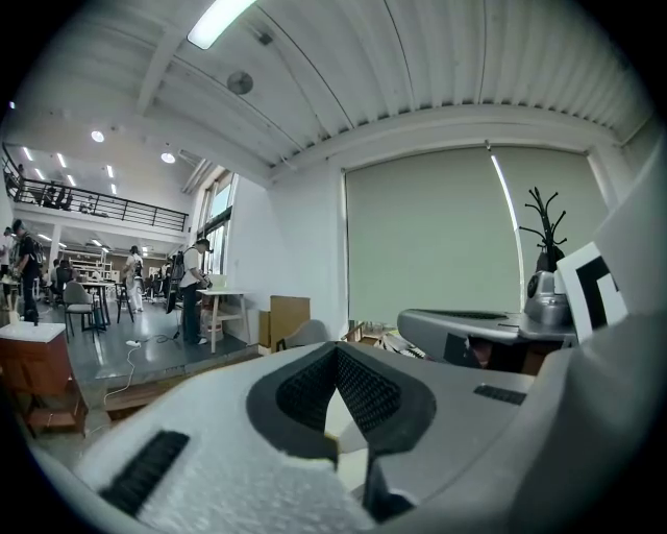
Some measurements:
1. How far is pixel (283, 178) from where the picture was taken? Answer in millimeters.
~2041 millimeters
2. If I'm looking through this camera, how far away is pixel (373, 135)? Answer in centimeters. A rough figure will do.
~133 centimeters
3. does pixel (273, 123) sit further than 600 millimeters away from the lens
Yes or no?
yes
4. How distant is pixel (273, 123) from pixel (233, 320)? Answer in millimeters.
~2668 millimeters
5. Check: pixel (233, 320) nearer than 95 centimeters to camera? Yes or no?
no
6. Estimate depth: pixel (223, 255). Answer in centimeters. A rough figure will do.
~343 centimeters
